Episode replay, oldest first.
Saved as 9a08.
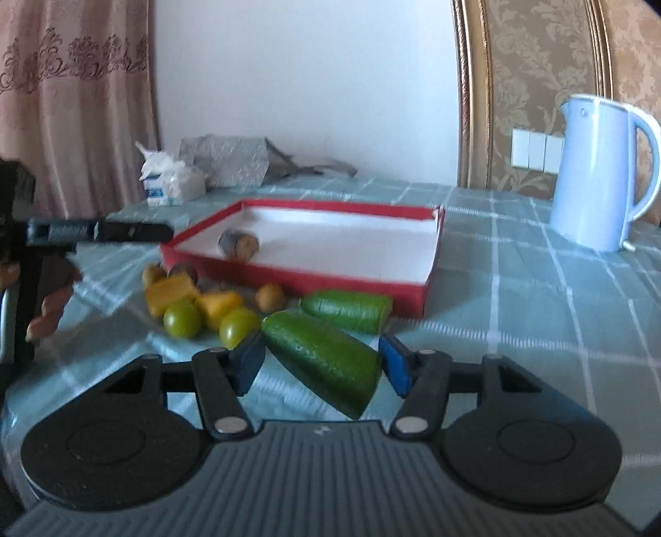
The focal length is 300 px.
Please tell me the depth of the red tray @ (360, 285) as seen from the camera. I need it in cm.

25.6 centimeters

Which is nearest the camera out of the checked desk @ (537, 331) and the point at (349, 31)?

The checked desk @ (537, 331)

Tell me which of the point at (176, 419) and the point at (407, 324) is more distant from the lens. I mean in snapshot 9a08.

The point at (407, 324)

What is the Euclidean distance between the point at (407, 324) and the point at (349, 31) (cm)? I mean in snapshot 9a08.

85.5 centimeters

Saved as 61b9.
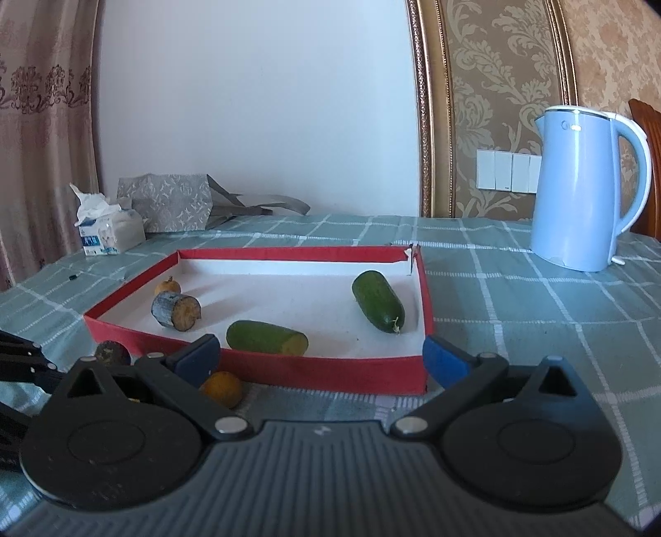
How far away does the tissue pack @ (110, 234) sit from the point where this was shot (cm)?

51.0 centimeters

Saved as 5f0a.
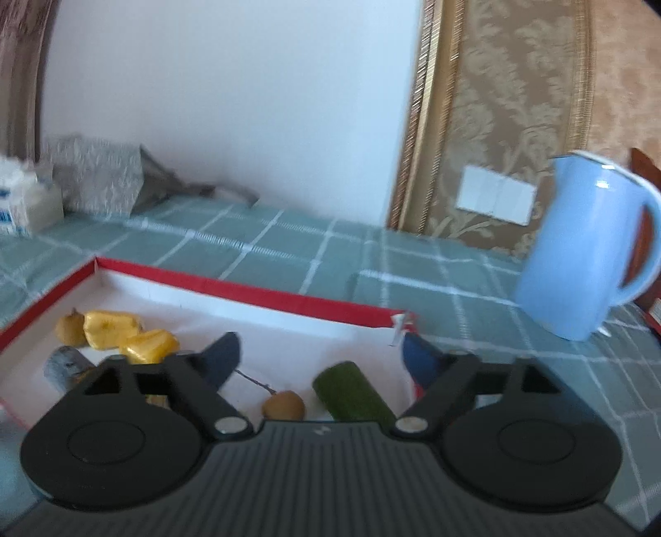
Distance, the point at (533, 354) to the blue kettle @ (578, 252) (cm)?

14.4 centimeters

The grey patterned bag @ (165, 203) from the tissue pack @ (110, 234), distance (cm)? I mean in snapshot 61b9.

14.7 centimeters

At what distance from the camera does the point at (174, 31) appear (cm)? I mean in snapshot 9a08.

93.8 centimeters

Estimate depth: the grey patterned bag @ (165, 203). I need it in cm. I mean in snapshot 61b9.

60.9 centimeters

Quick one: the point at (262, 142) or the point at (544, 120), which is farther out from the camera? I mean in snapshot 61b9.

The point at (262, 142)

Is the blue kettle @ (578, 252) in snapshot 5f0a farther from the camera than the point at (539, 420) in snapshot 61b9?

Yes

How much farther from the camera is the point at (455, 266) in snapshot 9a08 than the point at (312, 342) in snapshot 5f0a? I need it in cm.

7.5 centimeters

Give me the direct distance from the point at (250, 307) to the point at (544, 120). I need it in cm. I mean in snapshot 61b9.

49.1 centimeters

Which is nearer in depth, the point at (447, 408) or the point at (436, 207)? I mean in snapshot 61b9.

The point at (447, 408)

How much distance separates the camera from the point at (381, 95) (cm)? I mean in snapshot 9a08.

76.2 centimeters

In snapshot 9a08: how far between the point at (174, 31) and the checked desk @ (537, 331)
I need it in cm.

152.0 centimeters

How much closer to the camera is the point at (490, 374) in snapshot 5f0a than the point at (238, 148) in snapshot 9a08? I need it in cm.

60.8 centimeters

